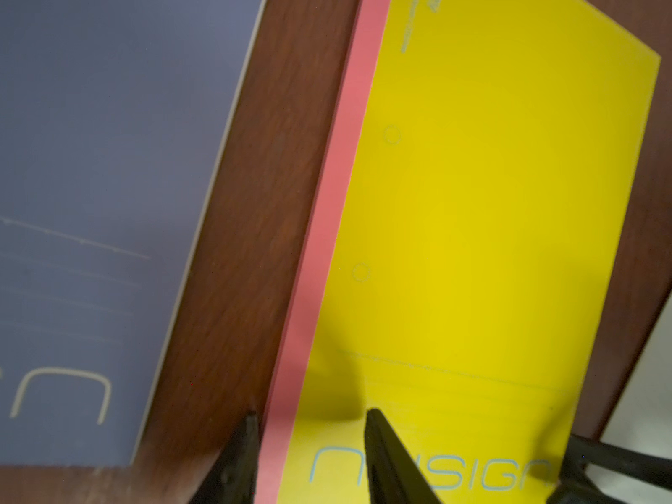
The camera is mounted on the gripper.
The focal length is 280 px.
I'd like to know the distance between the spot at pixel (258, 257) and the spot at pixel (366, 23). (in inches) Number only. 3.4
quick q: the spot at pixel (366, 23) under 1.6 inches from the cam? Nope
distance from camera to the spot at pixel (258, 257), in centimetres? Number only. 9.4
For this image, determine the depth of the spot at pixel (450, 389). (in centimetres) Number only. 12.1
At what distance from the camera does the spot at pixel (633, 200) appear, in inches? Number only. 6.4
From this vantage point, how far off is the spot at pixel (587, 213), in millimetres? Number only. 144
